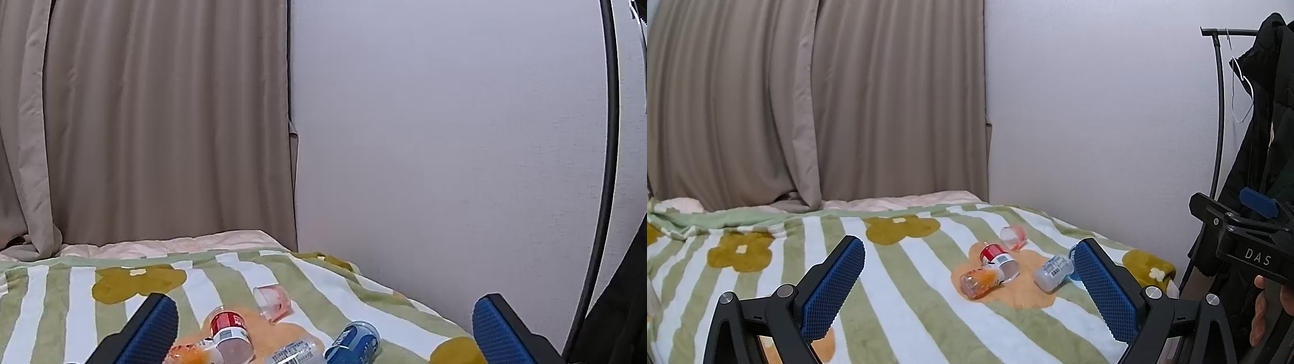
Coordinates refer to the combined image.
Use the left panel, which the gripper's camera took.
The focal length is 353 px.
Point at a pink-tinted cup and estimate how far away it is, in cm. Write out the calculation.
Position in the image: (272, 302)
Edge pixels: (267, 286), (281, 320)
Apparent size = sqrt((281 - 267)^2 + (320 - 286)^2) = 37 px
Real size: about 6.9 cm
Depth = focal length * real size / apparent size = 353 * 6.9 / 37 = 65.8 cm
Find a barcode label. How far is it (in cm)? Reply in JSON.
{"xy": [295, 359], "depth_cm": 44.4}
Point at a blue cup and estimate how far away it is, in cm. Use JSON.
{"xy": [352, 350], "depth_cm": 47.3}
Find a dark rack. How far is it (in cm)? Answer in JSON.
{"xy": [612, 126], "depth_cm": 30.0}
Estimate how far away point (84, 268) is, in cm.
74.8
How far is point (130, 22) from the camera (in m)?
1.053
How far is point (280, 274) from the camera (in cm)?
76.2
